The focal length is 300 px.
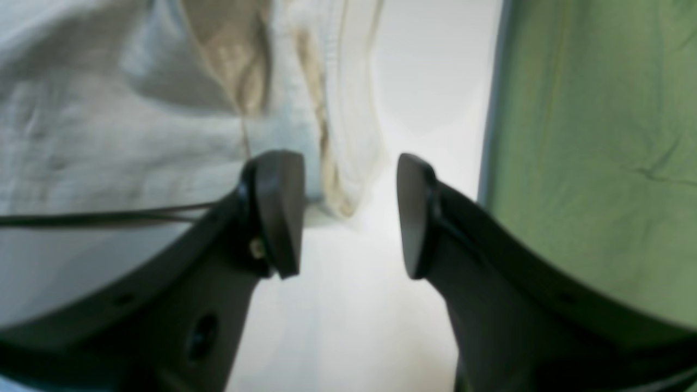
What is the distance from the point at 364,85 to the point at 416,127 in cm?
4.4

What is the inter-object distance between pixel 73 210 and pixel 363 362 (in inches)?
7.74

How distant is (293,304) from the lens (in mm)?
189

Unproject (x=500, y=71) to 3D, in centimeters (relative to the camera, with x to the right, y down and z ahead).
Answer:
(10.6, -8.8, 20.9)

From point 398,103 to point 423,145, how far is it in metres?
0.032

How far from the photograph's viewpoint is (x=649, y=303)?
0.787ft

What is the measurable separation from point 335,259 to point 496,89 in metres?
0.162

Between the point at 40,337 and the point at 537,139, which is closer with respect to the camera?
the point at 40,337

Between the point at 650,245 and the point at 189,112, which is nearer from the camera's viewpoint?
the point at 189,112

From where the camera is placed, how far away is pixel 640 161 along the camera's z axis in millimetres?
233

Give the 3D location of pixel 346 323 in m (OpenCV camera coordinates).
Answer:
(-0.002, 0.083, 0.196)

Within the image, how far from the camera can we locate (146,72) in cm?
16.6

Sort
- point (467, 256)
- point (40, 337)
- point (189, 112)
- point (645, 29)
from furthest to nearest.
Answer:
point (645, 29), point (189, 112), point (467, 256), point (40, 337)

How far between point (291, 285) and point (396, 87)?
14.5cm

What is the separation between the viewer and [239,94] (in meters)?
0.178

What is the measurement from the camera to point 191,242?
7.3 cm

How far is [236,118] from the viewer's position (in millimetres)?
179

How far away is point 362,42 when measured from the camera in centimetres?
19.1

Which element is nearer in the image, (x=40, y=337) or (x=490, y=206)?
(x=40, y=337)

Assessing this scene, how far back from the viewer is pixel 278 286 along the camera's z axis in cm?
18.7

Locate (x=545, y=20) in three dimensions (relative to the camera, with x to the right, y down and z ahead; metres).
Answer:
(0.142, -0.127, 0.214)

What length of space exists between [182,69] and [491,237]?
0.588 feet

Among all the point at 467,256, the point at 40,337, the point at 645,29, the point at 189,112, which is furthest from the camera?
the point at 645,29
